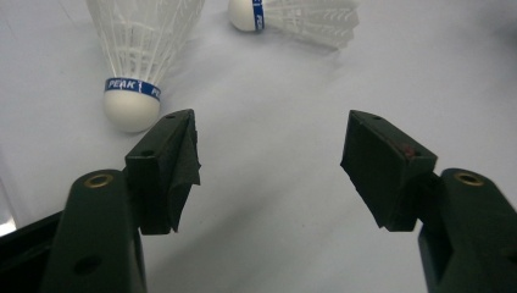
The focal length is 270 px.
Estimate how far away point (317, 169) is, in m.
0.153
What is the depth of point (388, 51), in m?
0.207
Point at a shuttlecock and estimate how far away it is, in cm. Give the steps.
Location: (322, 21)
Edges: (234, 24), (356, 24)
Size in pixels = 356 - 234 = 122 px
Physical size ~ 7.8 cm
Distance from the camera = focal length * physical size / size in pixels = 270 * 7.8 / 122 = 17.3 cm
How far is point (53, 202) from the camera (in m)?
0.121
